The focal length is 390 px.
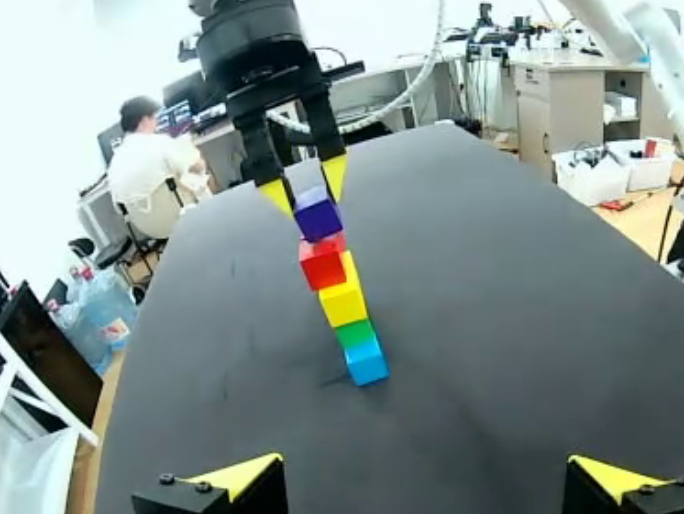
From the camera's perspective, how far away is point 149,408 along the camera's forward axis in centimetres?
38.3

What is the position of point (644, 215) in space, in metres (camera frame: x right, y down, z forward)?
(1.607, -0.300, 1.628)

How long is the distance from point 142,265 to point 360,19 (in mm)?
2346

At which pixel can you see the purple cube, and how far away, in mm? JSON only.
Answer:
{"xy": [316, 215], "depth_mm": 300}

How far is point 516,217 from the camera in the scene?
1.582 ft

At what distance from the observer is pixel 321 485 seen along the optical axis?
0.259 metres

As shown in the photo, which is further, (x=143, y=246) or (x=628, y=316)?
(x=143, y=246)

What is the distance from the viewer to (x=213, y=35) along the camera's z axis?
20.6 centimetres

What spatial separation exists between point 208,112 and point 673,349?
2.879m

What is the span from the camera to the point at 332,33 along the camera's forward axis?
268.4cm

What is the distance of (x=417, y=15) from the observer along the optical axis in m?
2.637

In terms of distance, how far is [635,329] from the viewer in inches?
10.94

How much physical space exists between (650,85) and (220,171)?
3.278 metres

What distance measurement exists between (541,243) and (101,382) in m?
2.160

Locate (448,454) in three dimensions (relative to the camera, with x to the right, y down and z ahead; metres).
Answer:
(0.075, 0.145, 0.250)

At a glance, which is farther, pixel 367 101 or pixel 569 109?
pixel 367 101

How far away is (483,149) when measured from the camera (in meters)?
0.708

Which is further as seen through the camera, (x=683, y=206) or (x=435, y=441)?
(x=683, y=206)
